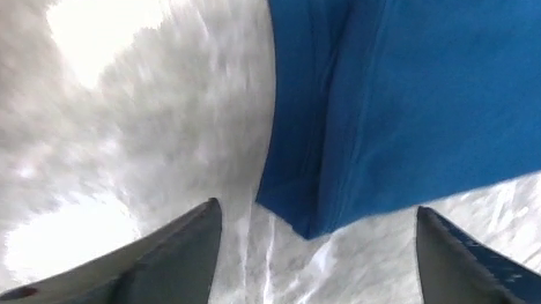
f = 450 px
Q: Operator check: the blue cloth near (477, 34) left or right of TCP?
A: right
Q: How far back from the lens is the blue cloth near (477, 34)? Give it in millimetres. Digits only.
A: 214
